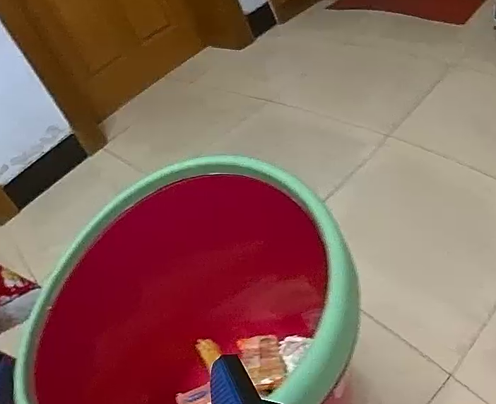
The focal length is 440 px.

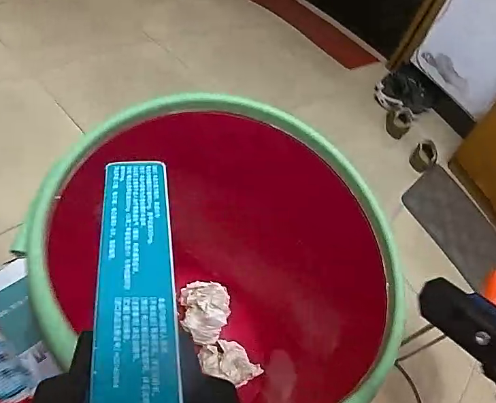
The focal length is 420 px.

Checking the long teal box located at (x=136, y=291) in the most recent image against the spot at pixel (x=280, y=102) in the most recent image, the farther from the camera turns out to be the spot at pixel (x=280, y=102) in the most recent image.
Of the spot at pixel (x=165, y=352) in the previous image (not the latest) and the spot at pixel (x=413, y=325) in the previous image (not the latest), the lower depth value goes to the spot at pixel (x=165, y=352) in the previous image (not the latest).
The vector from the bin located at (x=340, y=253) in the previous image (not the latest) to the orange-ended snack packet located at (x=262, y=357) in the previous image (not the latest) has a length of 22.9 cm.
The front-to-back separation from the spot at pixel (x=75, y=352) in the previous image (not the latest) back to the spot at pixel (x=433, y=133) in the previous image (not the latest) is 83.0 cm.
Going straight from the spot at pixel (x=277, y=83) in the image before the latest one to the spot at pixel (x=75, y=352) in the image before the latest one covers 145.1 cm.
